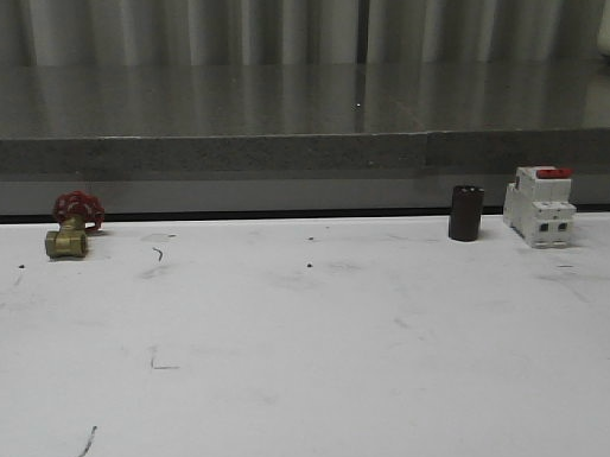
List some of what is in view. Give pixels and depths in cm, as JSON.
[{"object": "dark brown cylinder coupling", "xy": [465, 215], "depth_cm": 57.8}, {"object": "brass valve red handwheel", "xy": [80, 215], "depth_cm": 60.2}]
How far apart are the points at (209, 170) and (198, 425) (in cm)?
34.7
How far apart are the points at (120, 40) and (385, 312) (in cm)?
102.5
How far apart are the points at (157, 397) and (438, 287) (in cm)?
26.0
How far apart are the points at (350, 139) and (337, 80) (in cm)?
65.9
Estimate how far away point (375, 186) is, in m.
0.66
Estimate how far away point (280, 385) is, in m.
0.39
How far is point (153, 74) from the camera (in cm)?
123.6
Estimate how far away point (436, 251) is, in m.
0.57
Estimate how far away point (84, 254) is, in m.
0.57
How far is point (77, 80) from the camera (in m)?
1.24
